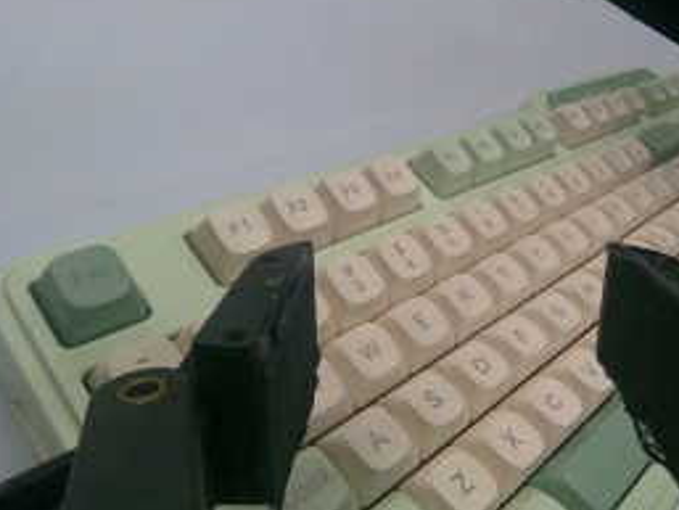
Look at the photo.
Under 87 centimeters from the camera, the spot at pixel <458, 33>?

yes

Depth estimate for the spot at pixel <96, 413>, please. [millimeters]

66 millimeters

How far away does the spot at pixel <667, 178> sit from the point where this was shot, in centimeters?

24.4 centimeters

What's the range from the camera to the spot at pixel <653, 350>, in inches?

3.2 inches

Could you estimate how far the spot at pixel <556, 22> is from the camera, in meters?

0.449 meters

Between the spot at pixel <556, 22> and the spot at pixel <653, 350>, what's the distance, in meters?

0.438 meters

